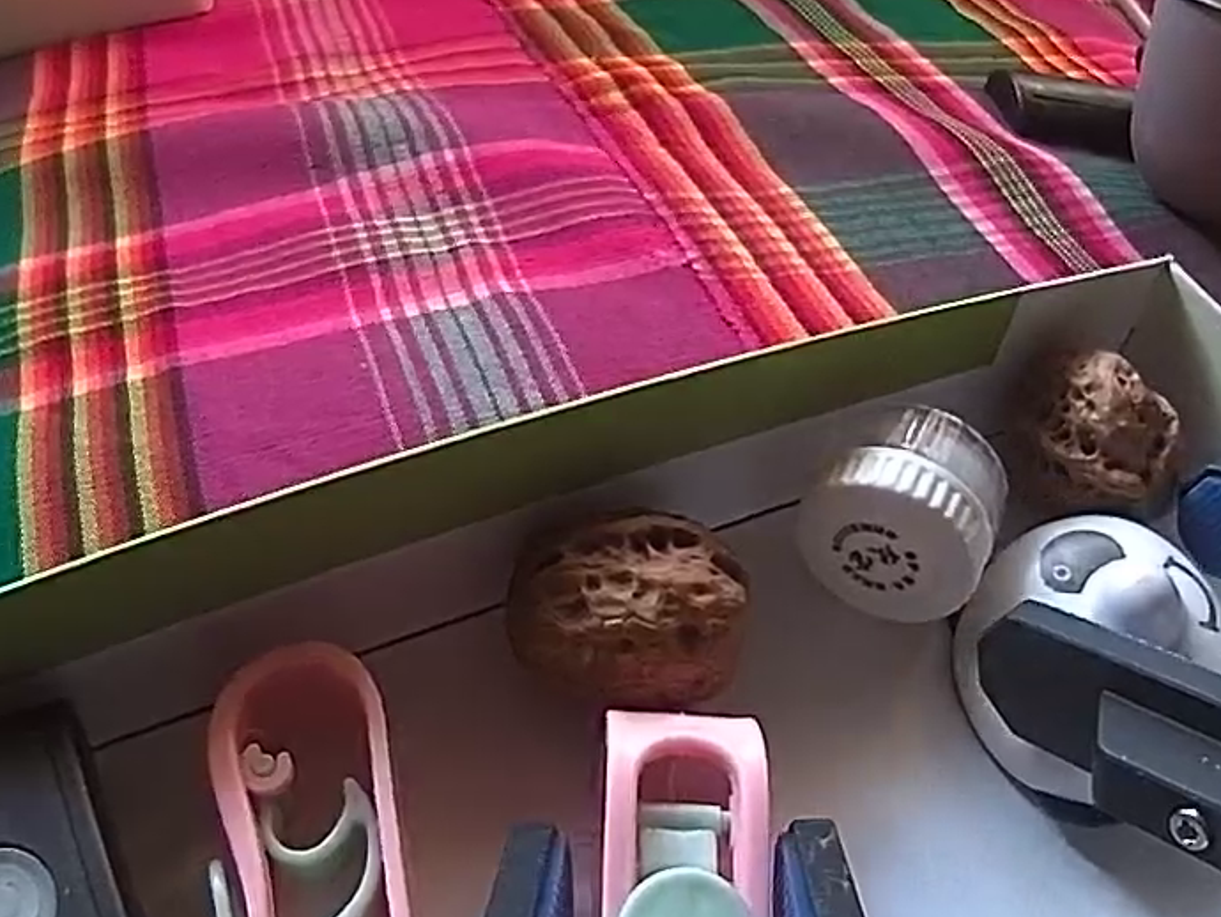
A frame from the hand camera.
1. Is the white cap near (899, 521) too wide for a 10 mm grip?
[A] No
[B] Yes
B
2. Compared with the walnut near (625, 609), is the white cap near (899, 521) further right or left in the photo?
[A] right
[B] left
A
